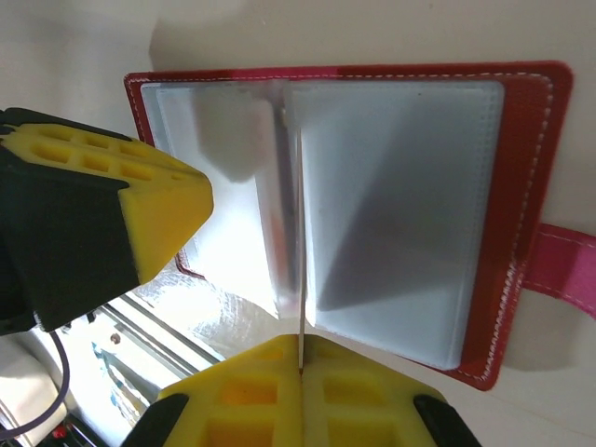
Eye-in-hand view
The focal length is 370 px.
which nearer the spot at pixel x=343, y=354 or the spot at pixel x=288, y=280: the spot at pixel x=343, y=354
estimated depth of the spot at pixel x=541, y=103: 0.084 meters
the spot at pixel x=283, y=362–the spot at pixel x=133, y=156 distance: 0.091 meters
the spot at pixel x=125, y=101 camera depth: 0.174 meters
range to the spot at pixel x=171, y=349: 0.271 meters
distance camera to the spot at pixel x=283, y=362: 0.075 meters
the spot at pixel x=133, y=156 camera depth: 0.127 meters
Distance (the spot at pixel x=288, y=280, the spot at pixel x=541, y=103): 0.112 meters
